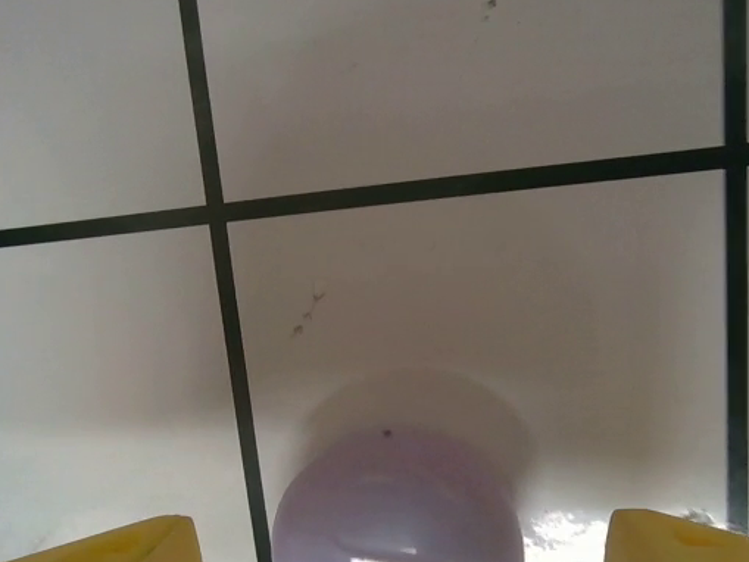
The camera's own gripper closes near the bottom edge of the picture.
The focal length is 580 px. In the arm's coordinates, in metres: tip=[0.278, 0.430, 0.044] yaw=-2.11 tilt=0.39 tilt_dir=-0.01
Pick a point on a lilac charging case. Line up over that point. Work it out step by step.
Lilac charging case: pixel (399, 546)
Going straight down, the gripper lands at: (415, 506)
Gap right in the picture ≈ -0.003 m
Gap up in the picture ≈ -0.007 m
Picture right, in the arm's axes = (cos(yaw), sin(yaw)) = (cos(-2.11), sin(-2.11)) = (-0.513, -0.858)
Picture up, in the arm's axes = (-sin(yaw), cos(yaw)) = (0.858, -0.513)
Move = gap right * picture right + gap up * picture up = -0.003 * (-0.513, -0.858) + (-0.007) * (0.858, -0.513) = (-0.004, 0.006) m
Goal = tip + move = (0.278, 0.430) + (-0.004, 0.006) = (0.274, 0.436) m
Distance to move = sqrt((-0.004)^2 + 0.006^2) = 0.007 m
Already lined up (within 0.02 m)? 0.007 < 0.02, so yes
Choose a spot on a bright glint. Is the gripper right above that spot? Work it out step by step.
Bright glint: pixel (573, 525)
Going straight down, the gripper lands at: (415, 506)
Gap right in the picture ≈ 0.029 m
Gap up in the picture ≈ -0.010 m
Picture right, in the arm's axes = (cos(yaw), sin(yaw)) = (cos(-2.11), sin(-2.11)) = (-0.513, -0.858)
Picture up, in the arm's axes = (-sin(yaw), cos(yaw)) = (0.858, -0.513)
Move = gap right * picture right + gap up * picture up = 0.029 * (-0.513, -0.858) + (-0.010) * (0.858, -0.513) = (-0.023, -0.020) m
Goal = tip + move = (0.278, 0.430) + (-0.023, -0.020) = (0.255, 0.410) m
Distance to move = sqrt((-0.023)^2 + (-0.020)^2) = 0.030 m
Lined up (within 0.02 m)? 0.030 >= 0.02, so no
